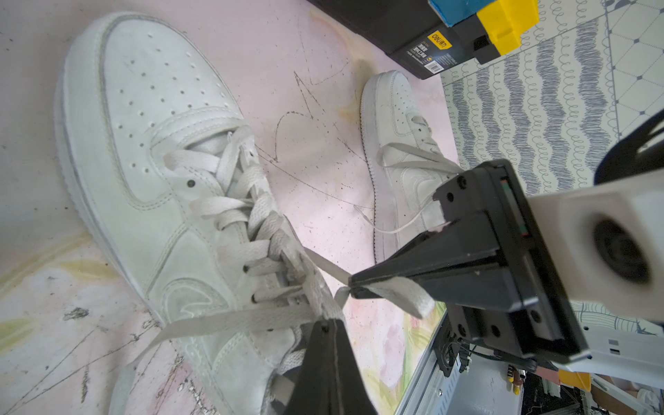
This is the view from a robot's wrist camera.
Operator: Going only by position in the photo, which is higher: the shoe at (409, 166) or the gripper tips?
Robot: the shoe at (409, 166)
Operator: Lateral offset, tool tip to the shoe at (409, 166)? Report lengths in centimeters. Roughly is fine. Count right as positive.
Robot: 10
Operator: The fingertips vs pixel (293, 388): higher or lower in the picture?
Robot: higher
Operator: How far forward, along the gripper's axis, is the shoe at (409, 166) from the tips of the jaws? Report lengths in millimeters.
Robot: 210
